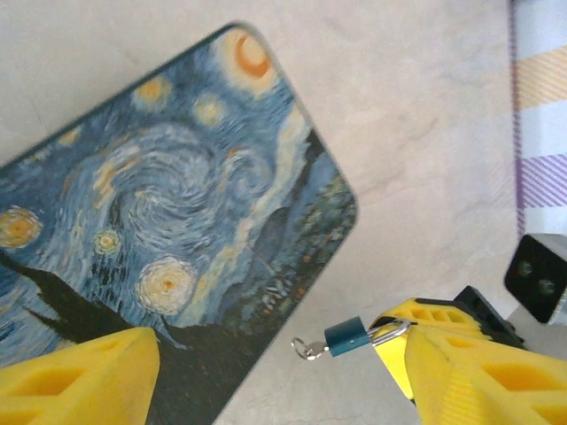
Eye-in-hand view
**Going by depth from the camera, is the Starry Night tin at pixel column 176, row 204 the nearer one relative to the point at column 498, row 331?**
Yes

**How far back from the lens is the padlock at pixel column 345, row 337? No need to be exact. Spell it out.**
Twenty centimetres

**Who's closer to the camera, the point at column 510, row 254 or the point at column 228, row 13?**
The point at column 228, row 13

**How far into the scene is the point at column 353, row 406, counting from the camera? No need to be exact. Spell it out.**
Thirty-one centimetres

